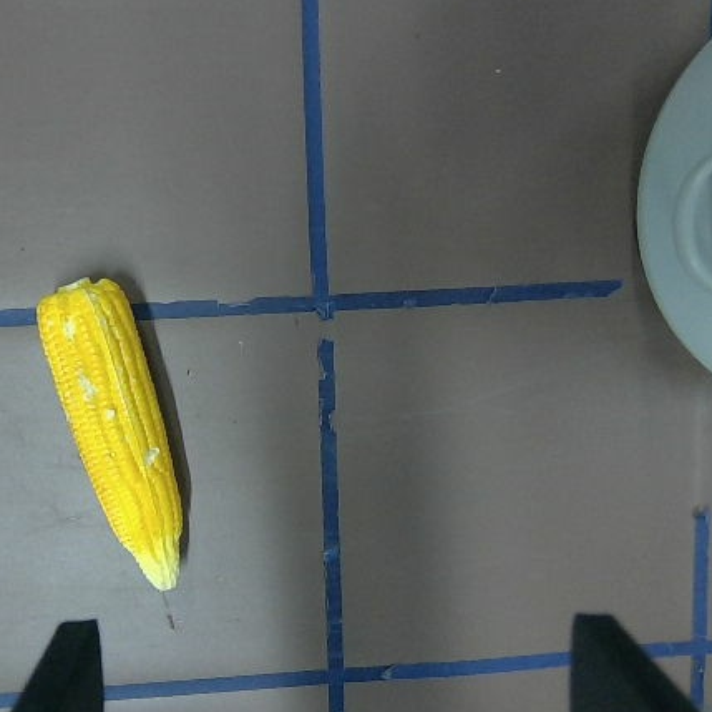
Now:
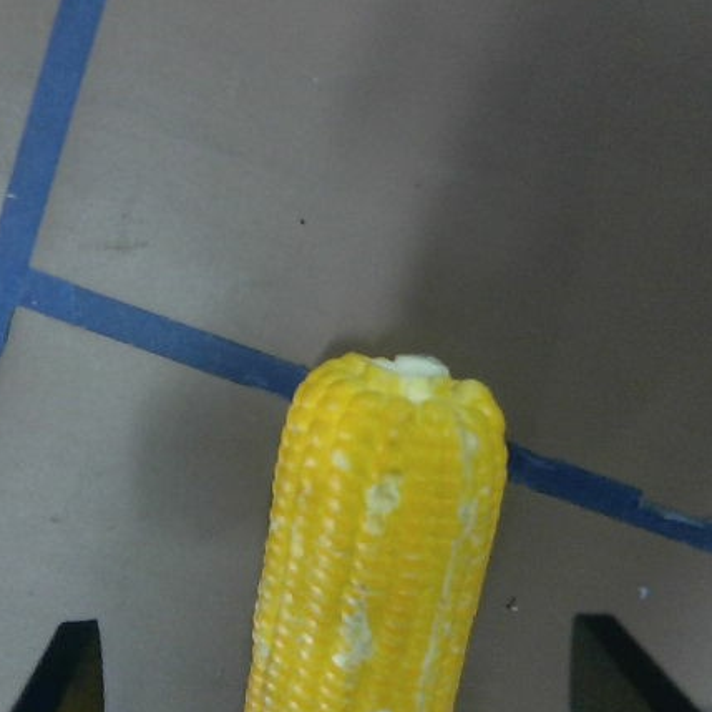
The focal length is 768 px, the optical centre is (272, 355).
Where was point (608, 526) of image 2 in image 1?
[210, 320]
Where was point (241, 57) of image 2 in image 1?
out of view
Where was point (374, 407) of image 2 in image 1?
[56, 299]
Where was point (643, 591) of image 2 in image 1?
[240, 343]
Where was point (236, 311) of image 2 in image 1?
[13, 295]
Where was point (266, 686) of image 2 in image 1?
[71, 427]
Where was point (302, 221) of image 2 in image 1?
[24, 248]
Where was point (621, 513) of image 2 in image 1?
[212, 312]
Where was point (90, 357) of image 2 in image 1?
out of view
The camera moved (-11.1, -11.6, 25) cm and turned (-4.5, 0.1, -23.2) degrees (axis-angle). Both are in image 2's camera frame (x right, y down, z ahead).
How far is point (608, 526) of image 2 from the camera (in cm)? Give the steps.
In image 1: (210, 320)
Lens distortion: small
Without the rotation = (210, 320) rotated by (4.5, -0.1, 23.2) degrees = (239, 239)
Parallax in x = 239 - 608 = -369 px
Pixels from centre = 239 - 272 = -33 px
Depth = (focal length * move right - pixels from centre * move ahead) / parallax = (768 * (-11.1) - (-33) * 25) / (-369) = (-8524.8 - (-825)) / (-369) = -7699.8 / (-369) = 20.9 cm
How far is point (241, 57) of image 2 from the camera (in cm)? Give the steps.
In image 1: out of view, so can't triangulate
Estimated depth ≈ 18.4 cm
